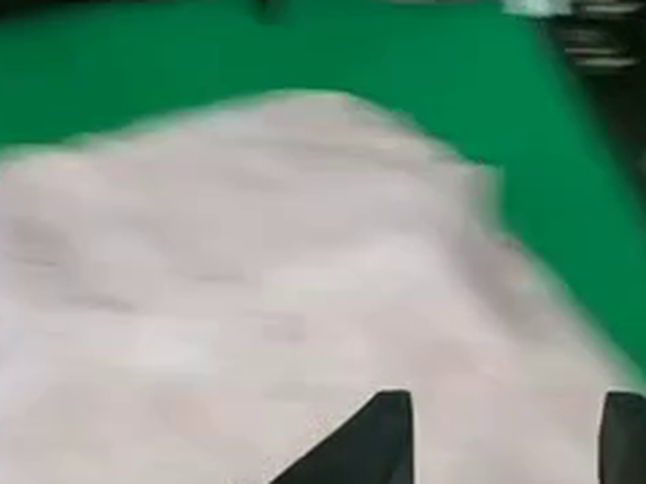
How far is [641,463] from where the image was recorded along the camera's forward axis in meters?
0.084

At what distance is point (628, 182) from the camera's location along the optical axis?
37.1 cm

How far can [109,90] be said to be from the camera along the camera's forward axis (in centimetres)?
49.8

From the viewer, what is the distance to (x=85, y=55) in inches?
21.03

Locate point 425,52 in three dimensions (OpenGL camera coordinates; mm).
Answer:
(58, 104, -484)

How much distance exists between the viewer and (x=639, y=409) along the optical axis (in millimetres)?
96

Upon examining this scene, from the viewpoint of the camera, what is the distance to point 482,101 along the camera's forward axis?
0.438 m

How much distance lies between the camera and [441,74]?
0.465 meters

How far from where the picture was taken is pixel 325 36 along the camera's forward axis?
0.515 meters

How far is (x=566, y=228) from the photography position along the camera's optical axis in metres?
0.354
